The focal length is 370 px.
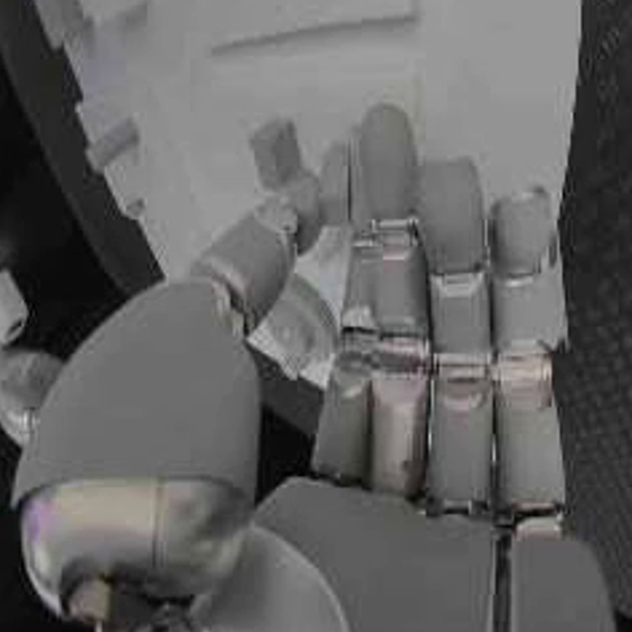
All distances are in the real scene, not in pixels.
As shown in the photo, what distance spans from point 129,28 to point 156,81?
0.032 meters

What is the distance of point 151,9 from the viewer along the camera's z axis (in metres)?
0.154

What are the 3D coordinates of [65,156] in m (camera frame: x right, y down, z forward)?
(-0.290, -0.143, 0.348)

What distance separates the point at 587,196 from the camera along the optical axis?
10.2 centimetres

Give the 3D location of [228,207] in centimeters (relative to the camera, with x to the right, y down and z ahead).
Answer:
(-5.2, -5.2, 21.2)

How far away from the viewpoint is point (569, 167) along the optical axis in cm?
10.1

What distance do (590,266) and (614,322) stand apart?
24 millimetres

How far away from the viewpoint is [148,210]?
27.6 cm

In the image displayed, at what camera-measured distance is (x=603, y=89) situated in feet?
0.266

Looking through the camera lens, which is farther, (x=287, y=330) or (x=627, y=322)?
(x=287, y=330)

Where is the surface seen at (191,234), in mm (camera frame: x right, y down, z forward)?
(-92, -47, 258)

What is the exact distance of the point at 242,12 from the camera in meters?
0.123

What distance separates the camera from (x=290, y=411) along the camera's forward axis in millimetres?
346

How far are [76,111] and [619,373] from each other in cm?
39.0

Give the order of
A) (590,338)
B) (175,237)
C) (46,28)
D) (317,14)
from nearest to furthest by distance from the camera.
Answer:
(317,14)
(590,338)
(46,28)
(175,237)

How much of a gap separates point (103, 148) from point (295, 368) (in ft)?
0.557

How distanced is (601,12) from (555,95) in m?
0.025

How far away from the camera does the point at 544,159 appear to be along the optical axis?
100 mm

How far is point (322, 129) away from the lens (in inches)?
5.50

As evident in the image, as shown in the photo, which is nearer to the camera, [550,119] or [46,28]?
[550,119]

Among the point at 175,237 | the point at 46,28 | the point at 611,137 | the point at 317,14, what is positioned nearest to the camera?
the point at 611,137

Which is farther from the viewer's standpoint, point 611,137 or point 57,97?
point 57,97

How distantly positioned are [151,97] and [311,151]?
11.8 centimetres
